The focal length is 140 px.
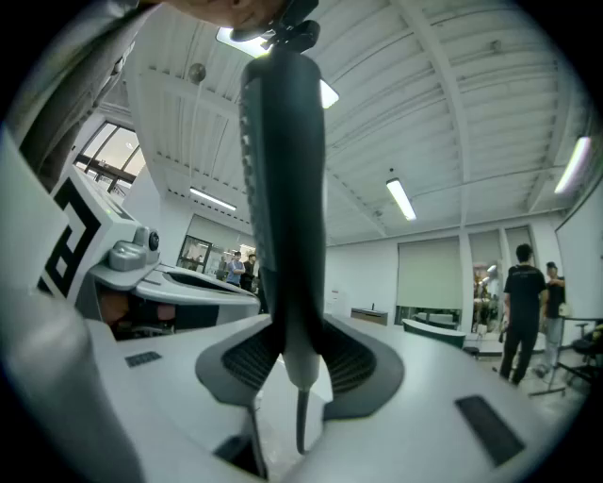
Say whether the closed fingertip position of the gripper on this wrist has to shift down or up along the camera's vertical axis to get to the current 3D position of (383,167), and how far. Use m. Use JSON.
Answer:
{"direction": "up", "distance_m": 1.150}

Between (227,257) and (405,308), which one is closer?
(405,308)

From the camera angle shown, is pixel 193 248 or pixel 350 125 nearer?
pixel 350 125

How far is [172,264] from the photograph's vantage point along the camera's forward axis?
3.37 metres

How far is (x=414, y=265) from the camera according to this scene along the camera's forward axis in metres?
2.94

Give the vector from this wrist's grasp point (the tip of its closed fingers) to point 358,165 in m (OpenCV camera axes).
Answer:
(0.800, -1.188, 1.752)

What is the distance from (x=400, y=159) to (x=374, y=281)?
3.01 m

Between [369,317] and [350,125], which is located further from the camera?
[369,317]

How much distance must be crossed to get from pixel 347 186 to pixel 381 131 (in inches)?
43.73

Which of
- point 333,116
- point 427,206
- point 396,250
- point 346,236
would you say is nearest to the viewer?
point 333,116

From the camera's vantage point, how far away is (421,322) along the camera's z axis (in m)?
2.42

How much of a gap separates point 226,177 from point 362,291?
4363 mm

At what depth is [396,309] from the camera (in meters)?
2.93

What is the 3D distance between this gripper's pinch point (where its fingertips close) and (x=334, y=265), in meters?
4.71

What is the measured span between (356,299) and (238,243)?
4.27 m

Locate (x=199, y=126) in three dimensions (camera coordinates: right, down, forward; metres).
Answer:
(-1.532, -1.693, 1.436)

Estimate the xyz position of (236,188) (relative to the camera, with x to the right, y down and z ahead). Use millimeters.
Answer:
(-1518, -1233, 2907)

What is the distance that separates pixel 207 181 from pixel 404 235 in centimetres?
501.3

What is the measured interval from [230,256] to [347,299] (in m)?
4.06

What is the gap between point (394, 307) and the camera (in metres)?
2.96

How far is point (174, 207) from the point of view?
11.445ft

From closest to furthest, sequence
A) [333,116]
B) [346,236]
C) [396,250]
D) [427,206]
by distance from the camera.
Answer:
[333,116], [427,206], [396,250], [346,236]

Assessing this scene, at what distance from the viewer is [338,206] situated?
3.01 m

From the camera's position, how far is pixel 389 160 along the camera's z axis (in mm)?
1633

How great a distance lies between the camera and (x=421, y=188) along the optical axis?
189.9 centimetres

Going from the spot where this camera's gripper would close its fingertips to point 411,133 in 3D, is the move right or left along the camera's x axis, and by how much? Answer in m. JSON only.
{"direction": "right", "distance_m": 1.248}

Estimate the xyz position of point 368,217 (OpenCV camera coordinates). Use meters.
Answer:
(1.367, -0.540, 2.835)
